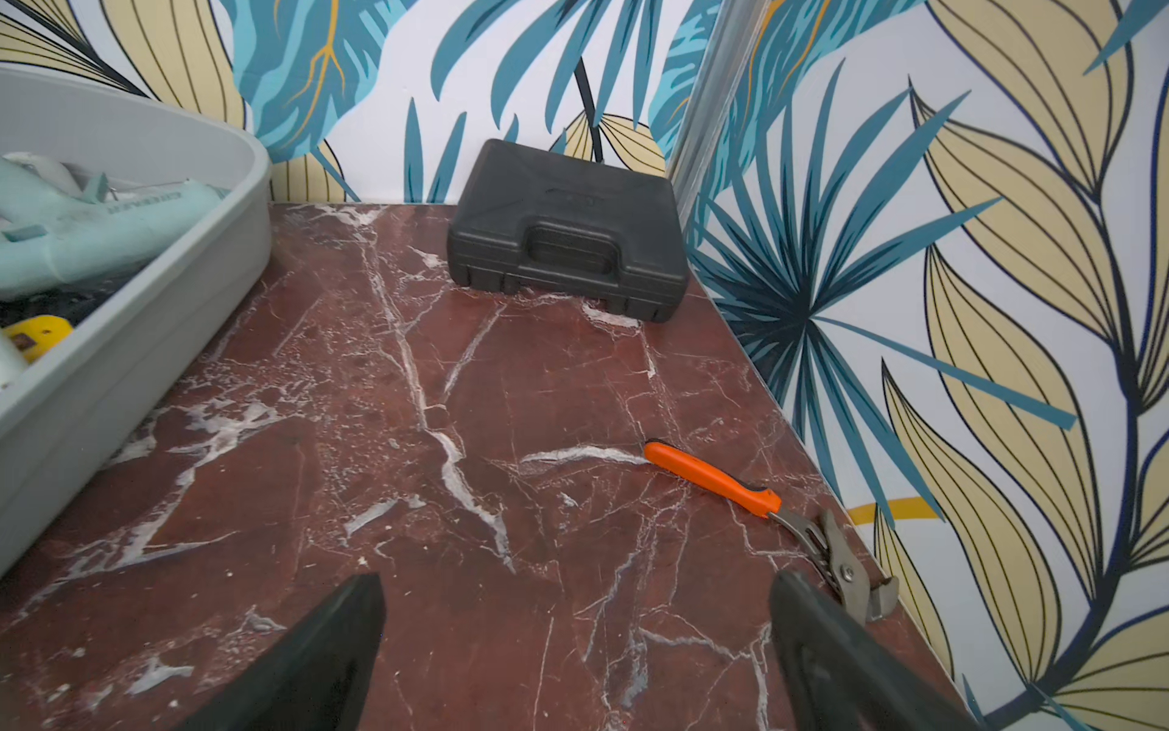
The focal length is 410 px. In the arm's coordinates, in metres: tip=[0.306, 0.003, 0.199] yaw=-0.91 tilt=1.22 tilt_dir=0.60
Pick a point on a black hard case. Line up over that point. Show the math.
Black hard case: at (569, 248)
Where the gripper would land: (518, 697)
Offset right in the picture ≈ 0.010 m
Offset up in the picture ≈ 0.321 m
Picture right, in the arm's axes = (cos(yaw), sin(yaw)) = (cos(-0.91), sin(-0.91)) = (0.614, -0.790)
Picture up, in the arm's axes = (-sin(yaw), cos(yaw)) = (0.790, 0.614)
Move = offset right * picture right + offset up * picture up = 0.010 * (0.614, -0.790) + 0.321 * (0.790, 0.614) = (0.260, 0.189) m
Target = tip + move = (0.306, 0.003) + (0.260, 0.189) = (0.566, 0.192) m
Distance to move = sqrt(0.260^2 + 0.189^2) = 0.321 m
Lined up before the move (within 0.02 m)? 0.321 >= 0.02, so no
